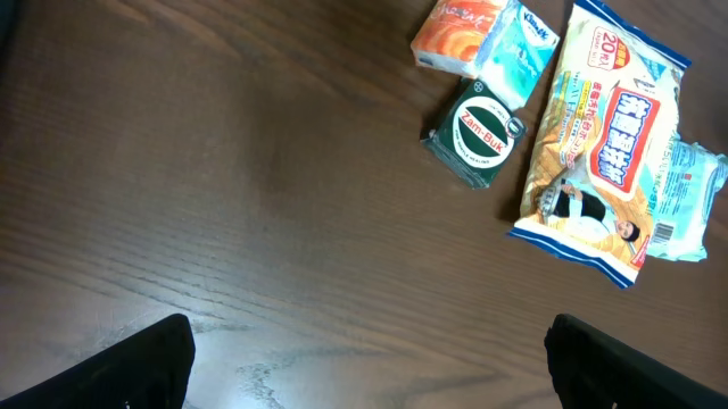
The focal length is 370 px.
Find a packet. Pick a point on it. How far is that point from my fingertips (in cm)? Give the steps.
Where the fingertips would meet: at (362, 335), depth ~ 9.5 cm
Packet: at (607, 130), depth ~ 29.7 cm
Ahead = object depth - fingertip depth = 29.7 - 9.5 = 20.2 cm
Right of the fingertips ~ 19.7 cm
Down from the fingertips ~ -9.5 cm
Distance = sqrt(ahead**2 + right**2 + down**2) = sqrt(20.2**2 + 19.7**2 + (-9.5)**2) = 29.8 cm
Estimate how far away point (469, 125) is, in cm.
27.9
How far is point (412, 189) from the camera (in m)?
0.293
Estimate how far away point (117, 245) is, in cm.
23.9
